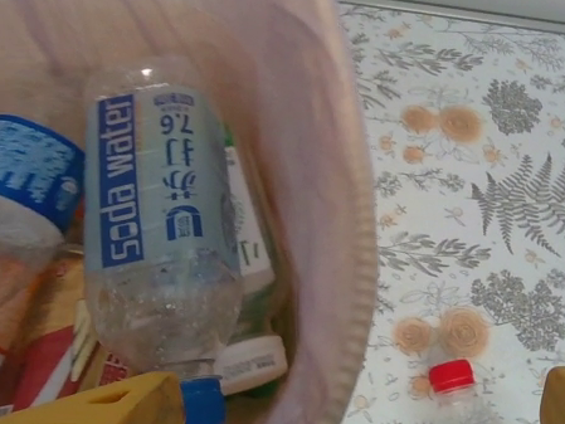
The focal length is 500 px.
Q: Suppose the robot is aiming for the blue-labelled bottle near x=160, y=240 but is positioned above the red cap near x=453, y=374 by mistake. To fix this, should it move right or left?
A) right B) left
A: B
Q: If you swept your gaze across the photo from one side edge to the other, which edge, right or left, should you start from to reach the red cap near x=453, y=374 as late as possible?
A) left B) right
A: A
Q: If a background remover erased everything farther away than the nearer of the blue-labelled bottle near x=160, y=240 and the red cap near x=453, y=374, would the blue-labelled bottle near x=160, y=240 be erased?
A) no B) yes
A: A
